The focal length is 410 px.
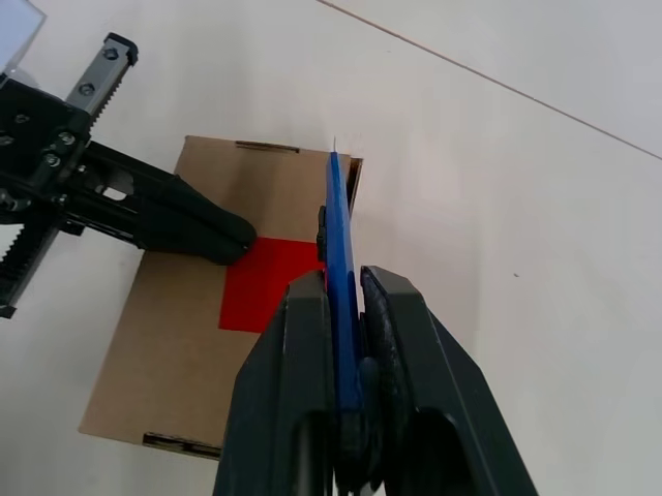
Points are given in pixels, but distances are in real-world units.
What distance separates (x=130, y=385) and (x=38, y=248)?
0.066 m

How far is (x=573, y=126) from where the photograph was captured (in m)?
0.279

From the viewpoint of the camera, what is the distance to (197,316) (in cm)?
17.1

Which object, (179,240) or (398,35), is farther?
(398,35)

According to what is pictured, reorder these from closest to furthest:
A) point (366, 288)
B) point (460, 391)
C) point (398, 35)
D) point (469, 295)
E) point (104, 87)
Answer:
point (460, 391), point (366, 288), point (104, 87), point (469, 295), point (398, 35)

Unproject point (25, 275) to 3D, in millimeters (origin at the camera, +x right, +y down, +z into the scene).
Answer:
(-115, 13, 157)

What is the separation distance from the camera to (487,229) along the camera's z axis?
0.250 meters

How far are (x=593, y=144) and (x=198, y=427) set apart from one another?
0.298m

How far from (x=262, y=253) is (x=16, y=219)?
0.316 ft

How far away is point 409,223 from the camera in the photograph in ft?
0.834

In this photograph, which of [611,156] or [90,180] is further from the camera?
[611,156]

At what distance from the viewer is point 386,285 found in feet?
0.262

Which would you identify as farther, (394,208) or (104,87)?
(394,208)

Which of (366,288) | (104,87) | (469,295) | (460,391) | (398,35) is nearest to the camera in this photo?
(460,391)

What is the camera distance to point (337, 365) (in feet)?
0.222

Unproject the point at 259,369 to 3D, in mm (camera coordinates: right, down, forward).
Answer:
(-10, 20, 63)

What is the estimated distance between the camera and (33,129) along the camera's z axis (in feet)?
0.470

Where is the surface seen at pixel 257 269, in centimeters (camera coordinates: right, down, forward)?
(-2.8, 1.1, 17.8)

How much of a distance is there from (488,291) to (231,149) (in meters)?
0.165

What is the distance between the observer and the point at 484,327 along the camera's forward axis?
225 mm

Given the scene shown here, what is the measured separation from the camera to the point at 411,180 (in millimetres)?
267

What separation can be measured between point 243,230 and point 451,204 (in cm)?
14.5

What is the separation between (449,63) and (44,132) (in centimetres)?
27.5
